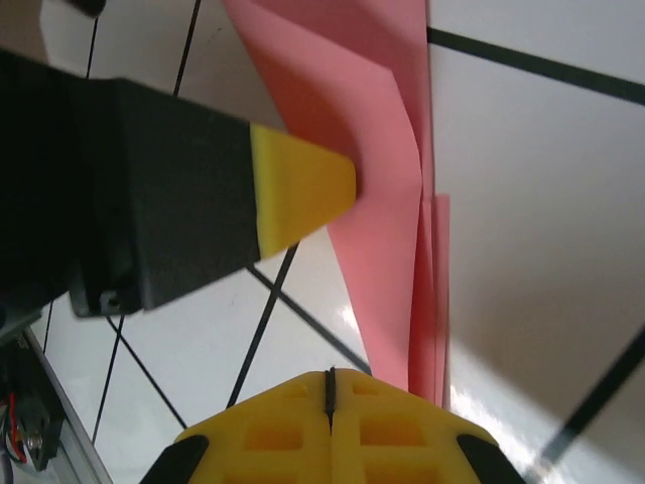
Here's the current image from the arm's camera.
> distance from camera to the surface at (284, 424), in cm?
7.1
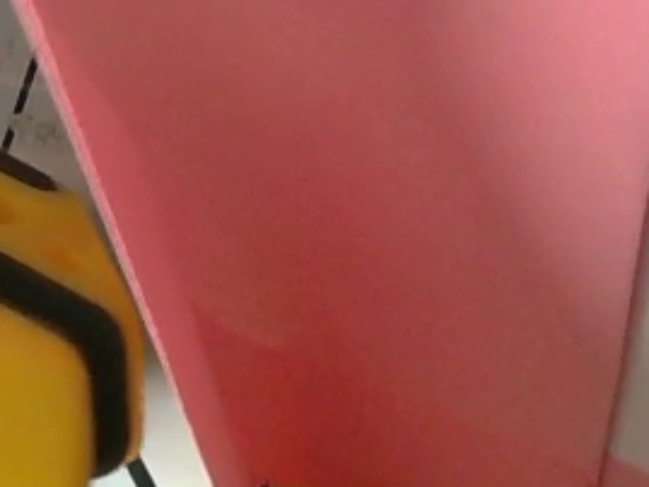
> distance from camera to the surface at (387, 201), in cm?
9.9
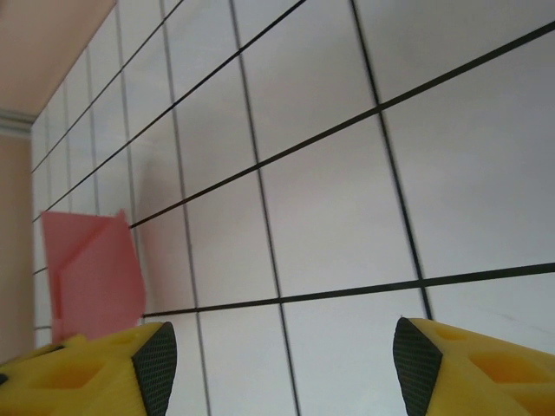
> distance from camera to the surface at (188, 225), in cm?
31.7
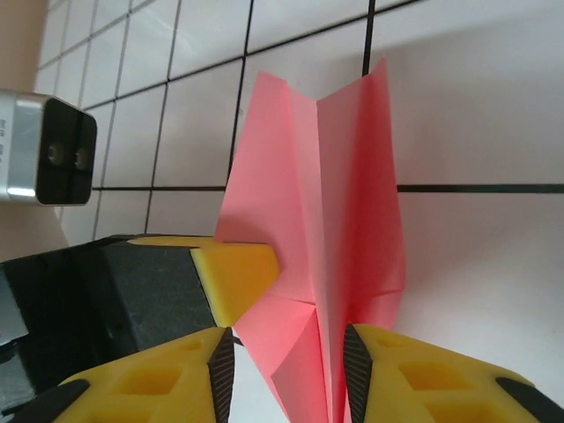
> distance from camera to the surface at (236, 40), in cm?
26.5
